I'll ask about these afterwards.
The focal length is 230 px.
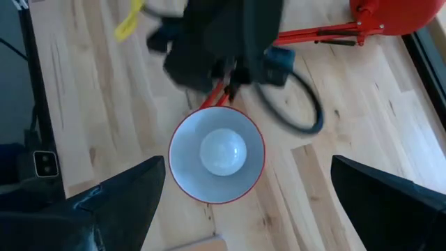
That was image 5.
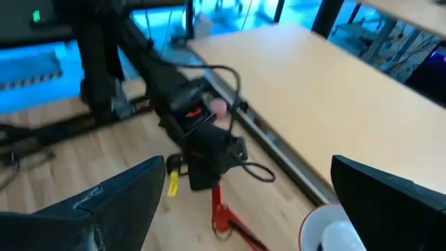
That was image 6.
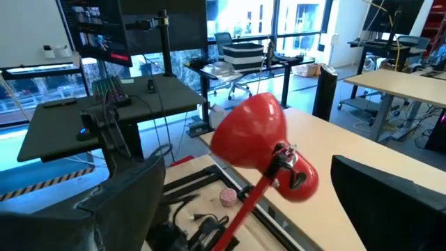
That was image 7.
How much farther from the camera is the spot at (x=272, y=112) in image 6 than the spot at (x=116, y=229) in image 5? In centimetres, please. 74.5cm
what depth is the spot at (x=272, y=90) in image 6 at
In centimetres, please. 90.4cm
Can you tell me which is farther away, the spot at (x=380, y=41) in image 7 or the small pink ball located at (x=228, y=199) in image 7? The spot at (x=380, y=41) in image 7
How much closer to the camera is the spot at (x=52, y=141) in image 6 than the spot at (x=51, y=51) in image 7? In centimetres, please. 171.5cm
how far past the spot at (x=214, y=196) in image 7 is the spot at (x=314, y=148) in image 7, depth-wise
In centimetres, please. 28.2cm
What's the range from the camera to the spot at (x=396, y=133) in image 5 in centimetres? 44.7cm
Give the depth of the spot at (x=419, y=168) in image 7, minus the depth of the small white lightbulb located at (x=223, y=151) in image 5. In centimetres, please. 71.6cm
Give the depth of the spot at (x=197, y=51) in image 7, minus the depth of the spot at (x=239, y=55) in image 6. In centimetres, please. 253.3cm
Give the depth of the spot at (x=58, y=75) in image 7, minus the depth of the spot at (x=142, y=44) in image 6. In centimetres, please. 215.6cm
